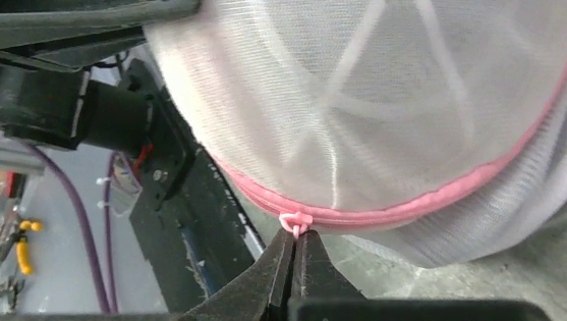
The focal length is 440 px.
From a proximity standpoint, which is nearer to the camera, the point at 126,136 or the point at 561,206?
the point at 561,206

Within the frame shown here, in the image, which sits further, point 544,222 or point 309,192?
point 544,222

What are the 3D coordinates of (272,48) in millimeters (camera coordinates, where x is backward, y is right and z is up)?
(-132, -3, 33)

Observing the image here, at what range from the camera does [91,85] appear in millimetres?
419

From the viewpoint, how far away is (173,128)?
16.80 inches

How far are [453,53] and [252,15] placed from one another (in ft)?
0.207

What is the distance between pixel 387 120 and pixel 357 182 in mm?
22

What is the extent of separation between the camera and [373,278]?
24.1 centimetres

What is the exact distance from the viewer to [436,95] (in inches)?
5.48

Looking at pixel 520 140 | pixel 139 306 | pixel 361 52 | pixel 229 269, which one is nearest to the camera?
pixel 361 52

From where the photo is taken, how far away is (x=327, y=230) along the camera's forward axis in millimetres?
145

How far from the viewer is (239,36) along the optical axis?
133 mm

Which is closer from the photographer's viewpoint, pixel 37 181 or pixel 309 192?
pixel 309 192

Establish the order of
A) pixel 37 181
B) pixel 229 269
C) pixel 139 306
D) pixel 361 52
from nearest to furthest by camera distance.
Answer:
pixel 361 52
pixel 229 269
pixel 139 306
pixel 37 181

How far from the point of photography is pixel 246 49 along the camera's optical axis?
5.26 inches

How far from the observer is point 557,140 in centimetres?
16.4

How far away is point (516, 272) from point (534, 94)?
83 millimetres

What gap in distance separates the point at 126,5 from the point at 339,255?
7.13 inches

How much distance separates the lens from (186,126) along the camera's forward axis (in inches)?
16.49

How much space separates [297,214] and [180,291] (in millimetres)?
262

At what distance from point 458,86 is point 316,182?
0.056 metres

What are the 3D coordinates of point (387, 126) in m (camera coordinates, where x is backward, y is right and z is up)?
(-0.139, 0.033, 0.011)

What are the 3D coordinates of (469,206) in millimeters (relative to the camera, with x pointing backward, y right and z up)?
(-162, 71, -17)
